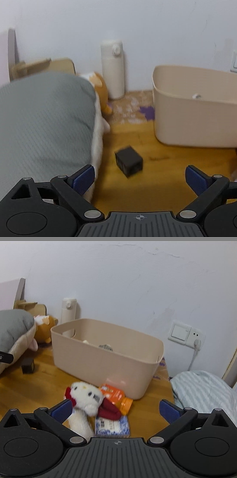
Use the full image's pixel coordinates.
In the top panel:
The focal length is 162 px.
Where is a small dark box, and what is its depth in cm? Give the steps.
Pixel: (129, 161)
Opposite edges: (122, 148), (136, 173)
Apparent size = sqrt((136 - 122)**2 + (173 - 148)**2) = 29 px
True size ~ 4.9 cm
Distance = focal length * true size / apparent size = 162 * 4.9 / 29 = 27.4 cm
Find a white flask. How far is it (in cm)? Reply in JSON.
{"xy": [112, 70], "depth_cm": 43.9}
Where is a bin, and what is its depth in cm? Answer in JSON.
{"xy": [212, 125], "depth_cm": 27.5}
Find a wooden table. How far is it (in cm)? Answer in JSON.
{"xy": [162, 175], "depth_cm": 27.3}
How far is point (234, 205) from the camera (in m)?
0.060
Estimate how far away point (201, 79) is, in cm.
41.8
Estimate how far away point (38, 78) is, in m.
0.244
